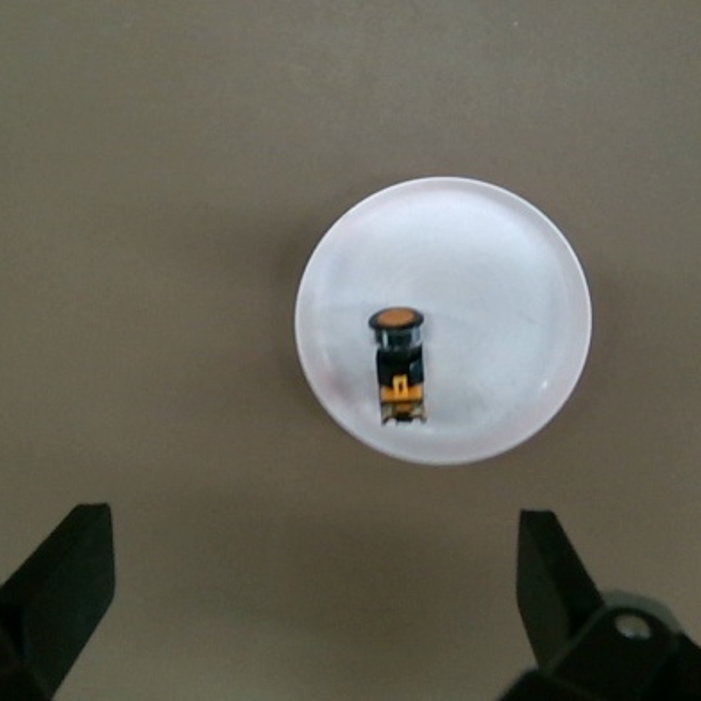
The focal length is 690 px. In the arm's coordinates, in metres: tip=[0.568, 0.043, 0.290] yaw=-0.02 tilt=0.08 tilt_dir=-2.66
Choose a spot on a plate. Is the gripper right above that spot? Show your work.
Plate: at (456, 249)
Spot straight below the gripper: (378, 301)
Gap right in the image ≈ 0.049 m
Gap up in the image ≈ 0.033 m
Image right, in the arm's axes = (cos(yaw), sin(yaw)) = (cos(-0.02), sin(-0.02)) = (1.000, -0.020)
Image up, in the arm's axes = (-sin(yaw), cos(yaw)) = (0.020, 1.000)
Move = gap right * image right + gap up * image up = 0.049 * (1.000, -0.020) + 0.033 * (0.020, 1.000) = (0.050, 0.032) m
Target = tip + move = (0.568, 0.043) + (0.050, 0.032) = (0.618, 0.075) m
Distance to move = sqrt(0.050^2 + 0.032^2) = 0.059 m
Lined up (within 0.02 m)? 0.059 >= 0.02, so no
